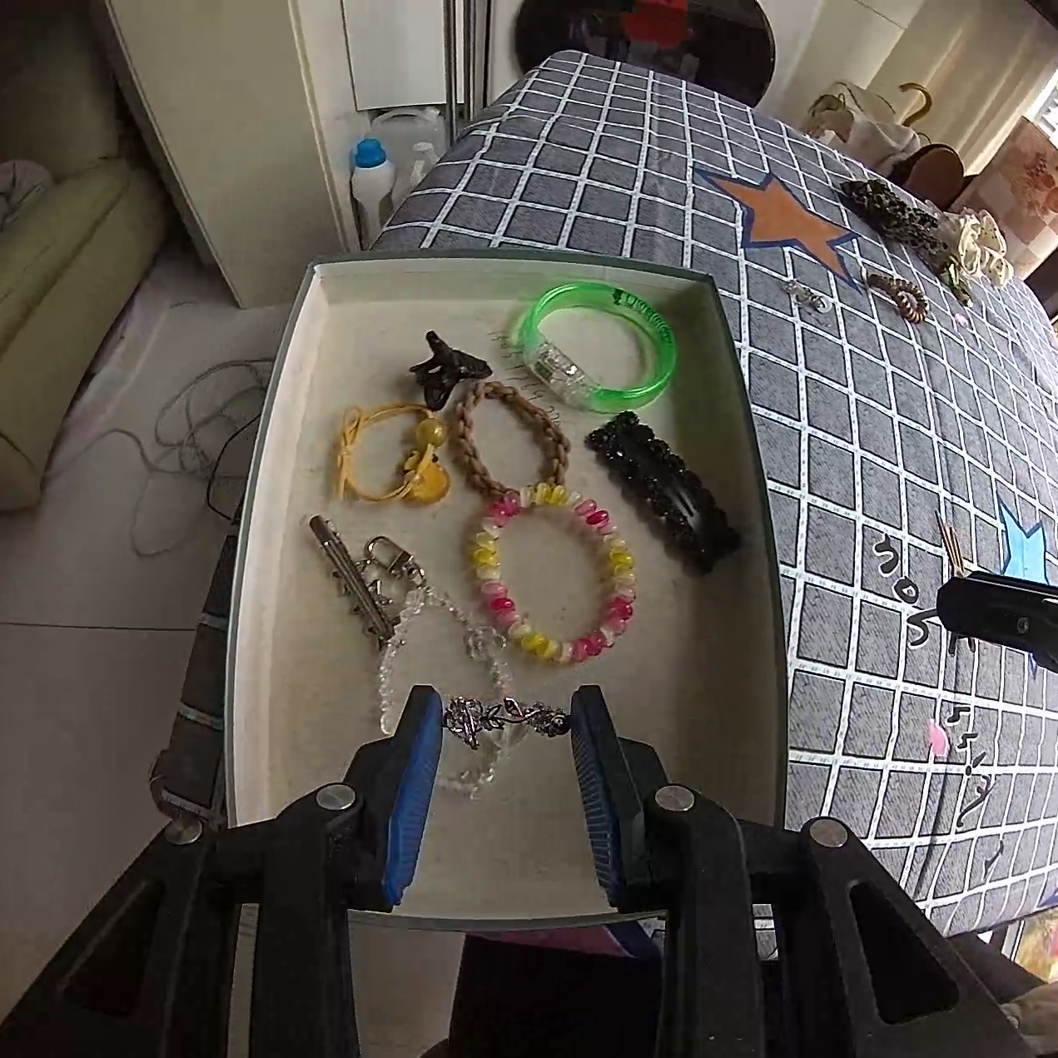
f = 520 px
Tell me how long the black rhinestone snap clip seen at column 664, row 489 is, end to end. Answer in a sentence. From one end to the other, the black rhinestone snap clip seen at column 664, row 489 is roughly 8 cm.
In terms of distance to the camera, which is greater: the small silver floral clip seen at column 506, row 718 or the black rhinestone snap clip seen at column 664, row 489? Answer in a sentence. Between the small silver floral clip seen at column 506, row 718 and the black rhinestone snap clip seen at column 664, row 489, the more distant from the lens is the black rhinestone snap clip.
At what distance from the camera does the shallow white-lined tray seen at column 736, row 404 appear? Answer in a sentence. The range from the camera to the shallow white-lined tray seen at column 736, row 404 is 22 cm.
